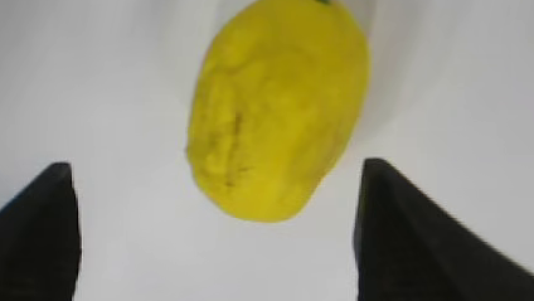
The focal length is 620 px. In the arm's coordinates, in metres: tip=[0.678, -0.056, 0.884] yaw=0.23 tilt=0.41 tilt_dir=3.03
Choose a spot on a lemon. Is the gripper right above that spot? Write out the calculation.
Lemon: pixel (278, 103)
Going straight down, the gripper lands at: (275, 122)
Offset right in the picture ≈ 0.001 m
Offset up in the picture ≈ 0.005 m
Picture right, in the arm's axes = (cos(yaw), sin(yaw)) = (cos(0.23), sin(0.23)) = (0.974, 0.228)
Picture up, in the arm's axes = (-sin(yaw), cos(yaw)) = (-0.228, 0.974)
Move = offset right · picture right + offset up · picture up = 0.001 · (0.974, 0.228) + 0.005 · (-0.228, 0.974) = (0.000, 0.005) m
New position = tip + move = (0.678, -0.056) + (0.000, 0.005) = (0.678, -0.051) m
Length of the move = √(0.000² + 0.005²) = 0.005 m
Lined up (within 0.02 m)? 0.005 < 0.02, so yes
